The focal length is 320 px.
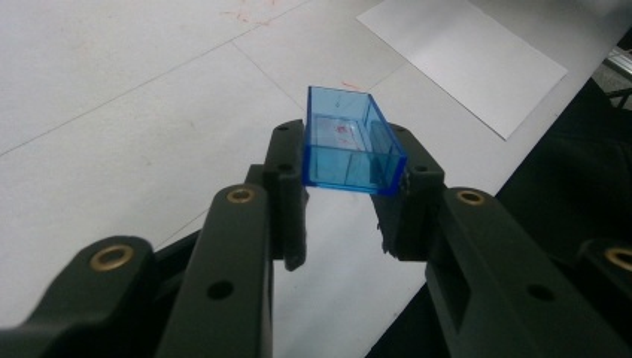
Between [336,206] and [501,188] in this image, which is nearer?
[336,206]

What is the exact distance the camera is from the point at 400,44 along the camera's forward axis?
0.820ft

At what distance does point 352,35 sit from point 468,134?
11.4 centimetres

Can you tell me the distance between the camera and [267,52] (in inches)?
8.88

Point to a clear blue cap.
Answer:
(348, 140)

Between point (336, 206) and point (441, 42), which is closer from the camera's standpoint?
point (336, 206)

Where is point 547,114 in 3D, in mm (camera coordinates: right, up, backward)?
(176, 49, -242)

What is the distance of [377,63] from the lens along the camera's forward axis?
0.238 metres

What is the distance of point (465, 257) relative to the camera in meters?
0.066

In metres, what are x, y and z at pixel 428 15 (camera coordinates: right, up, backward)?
(0.096, 0.137, -0.270)

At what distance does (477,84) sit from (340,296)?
19.0 cm

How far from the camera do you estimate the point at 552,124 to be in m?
0.236

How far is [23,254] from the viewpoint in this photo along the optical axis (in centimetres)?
14.7

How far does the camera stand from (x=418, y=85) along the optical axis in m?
0.234

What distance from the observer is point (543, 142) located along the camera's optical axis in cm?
23.0

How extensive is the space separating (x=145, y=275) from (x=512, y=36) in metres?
0.326

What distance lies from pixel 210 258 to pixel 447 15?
29.5cm

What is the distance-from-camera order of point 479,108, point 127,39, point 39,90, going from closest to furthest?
point 39,90
point 127,39
point 479,108
